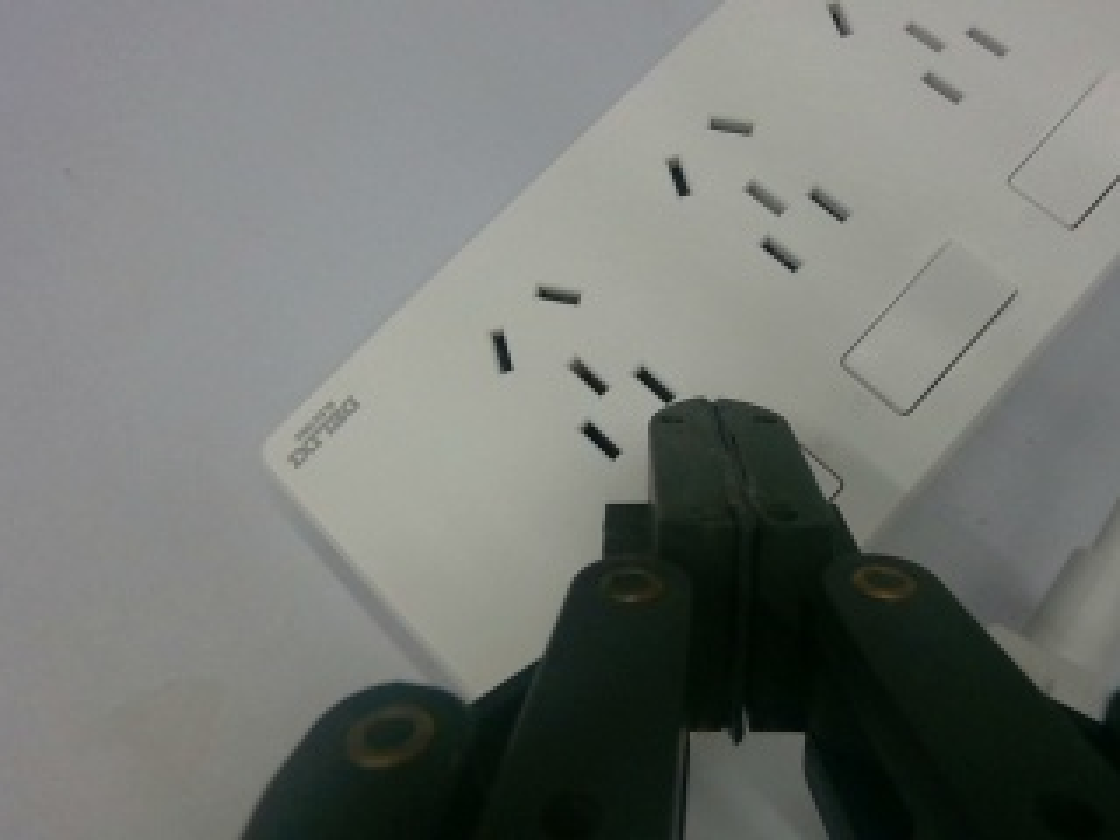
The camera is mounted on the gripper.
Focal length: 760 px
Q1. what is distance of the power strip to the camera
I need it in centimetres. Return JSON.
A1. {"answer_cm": 13}

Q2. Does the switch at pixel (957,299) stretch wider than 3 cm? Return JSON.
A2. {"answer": false}

